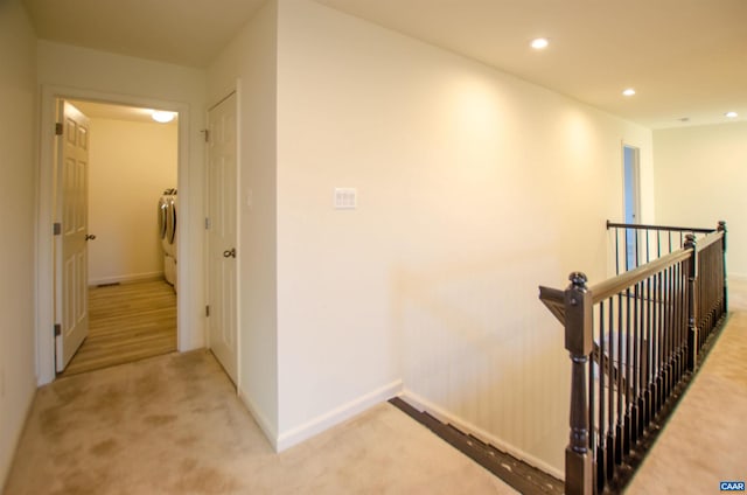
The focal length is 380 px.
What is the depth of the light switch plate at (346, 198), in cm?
225.8
